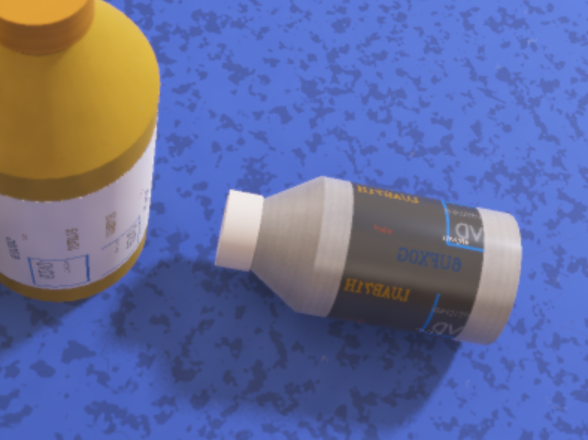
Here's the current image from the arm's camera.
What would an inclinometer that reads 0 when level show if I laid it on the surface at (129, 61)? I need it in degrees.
56°
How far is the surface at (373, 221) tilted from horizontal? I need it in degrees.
4°
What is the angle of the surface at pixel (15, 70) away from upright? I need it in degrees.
34°
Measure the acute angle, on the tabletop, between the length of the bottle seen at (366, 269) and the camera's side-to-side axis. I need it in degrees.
7°
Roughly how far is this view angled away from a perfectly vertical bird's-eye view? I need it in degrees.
26°
